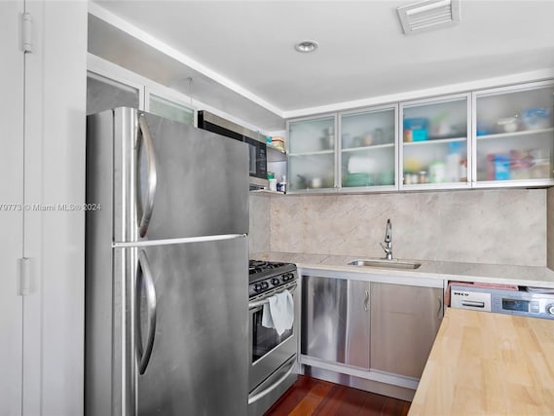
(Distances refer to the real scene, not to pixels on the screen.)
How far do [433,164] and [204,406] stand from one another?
2.22 metres

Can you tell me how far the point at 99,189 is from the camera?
129 cm

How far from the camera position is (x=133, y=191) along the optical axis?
1256 millimetres

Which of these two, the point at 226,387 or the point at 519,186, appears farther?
the point at 519,186

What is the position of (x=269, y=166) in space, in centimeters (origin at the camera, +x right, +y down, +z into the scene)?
(-7, -41, 324)

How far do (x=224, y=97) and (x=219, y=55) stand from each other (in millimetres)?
539

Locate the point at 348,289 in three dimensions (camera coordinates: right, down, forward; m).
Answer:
(0.54, 0.62, 2.50)

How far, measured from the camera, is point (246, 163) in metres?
1.91

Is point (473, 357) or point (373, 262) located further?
point (373, 262)

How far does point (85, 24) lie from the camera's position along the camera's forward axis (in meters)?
1.28

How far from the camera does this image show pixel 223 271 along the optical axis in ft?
5.49

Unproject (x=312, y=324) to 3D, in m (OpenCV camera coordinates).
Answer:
(0.28, 0.93, 2.64)

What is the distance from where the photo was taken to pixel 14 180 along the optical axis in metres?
1.08

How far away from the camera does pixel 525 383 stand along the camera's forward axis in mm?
863

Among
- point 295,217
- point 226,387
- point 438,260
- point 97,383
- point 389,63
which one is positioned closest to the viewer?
point 97,383

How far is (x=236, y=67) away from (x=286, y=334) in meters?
1.92

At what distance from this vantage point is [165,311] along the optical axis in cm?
137

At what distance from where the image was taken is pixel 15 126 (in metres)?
1.08

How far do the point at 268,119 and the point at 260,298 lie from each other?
1744 mm

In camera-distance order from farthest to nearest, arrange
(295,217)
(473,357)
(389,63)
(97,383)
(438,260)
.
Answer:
(295,217) → (438,260) → (389,63) → (97,383) → (473,357)

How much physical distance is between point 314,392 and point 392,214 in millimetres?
1584

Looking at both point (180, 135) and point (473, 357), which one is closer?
point (473, 357)

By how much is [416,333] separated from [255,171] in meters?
1.61
